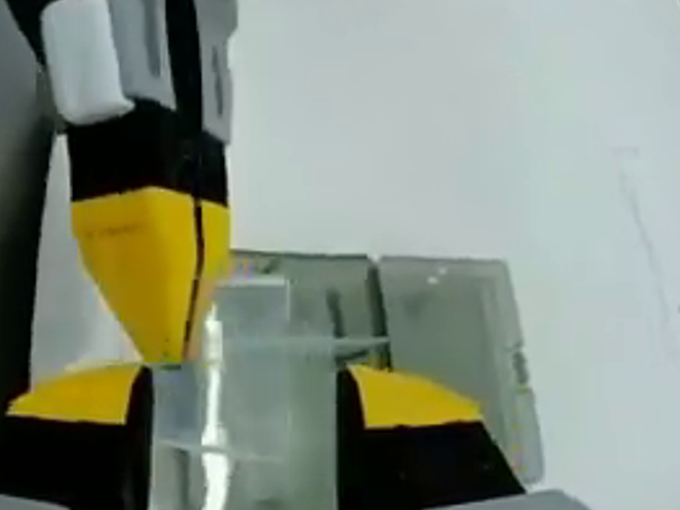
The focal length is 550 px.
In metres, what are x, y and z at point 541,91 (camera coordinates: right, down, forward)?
(0.229, -0.167, 0.562)

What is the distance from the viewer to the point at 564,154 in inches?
20.98

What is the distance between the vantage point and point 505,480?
0.077 metres

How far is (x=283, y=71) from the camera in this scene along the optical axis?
424 millimetres

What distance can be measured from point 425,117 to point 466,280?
0.164 metres

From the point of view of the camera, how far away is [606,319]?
466 mm

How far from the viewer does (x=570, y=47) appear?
637mm

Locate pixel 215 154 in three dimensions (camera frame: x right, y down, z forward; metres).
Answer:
(-0.039, -0.031, 0.167)

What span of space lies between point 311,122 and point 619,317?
0.341 metres

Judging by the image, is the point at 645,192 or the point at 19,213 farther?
the point at 645,192

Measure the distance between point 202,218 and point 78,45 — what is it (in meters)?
0.061

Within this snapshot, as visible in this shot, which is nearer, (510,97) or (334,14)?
(334,14)

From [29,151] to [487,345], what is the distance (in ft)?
1.101

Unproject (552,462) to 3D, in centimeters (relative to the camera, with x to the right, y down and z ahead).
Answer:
(16.7, 16.7, 38.6)

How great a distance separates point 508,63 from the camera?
1.827 feet

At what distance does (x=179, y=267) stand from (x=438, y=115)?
38.5cm

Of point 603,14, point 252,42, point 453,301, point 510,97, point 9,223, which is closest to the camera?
point 9,223

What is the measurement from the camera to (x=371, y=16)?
0.495m

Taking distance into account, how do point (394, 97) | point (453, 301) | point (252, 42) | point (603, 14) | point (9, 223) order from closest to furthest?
1. point (9, 223)
2. point (453, 301)
3. point (252, 42)
4. point (394, 97)
5. point (603, 14)

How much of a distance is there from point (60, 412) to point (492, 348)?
327mm

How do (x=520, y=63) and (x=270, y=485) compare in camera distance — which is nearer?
(x=270, y=485)

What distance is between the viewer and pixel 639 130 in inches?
24.78

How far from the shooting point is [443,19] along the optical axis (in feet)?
1.783
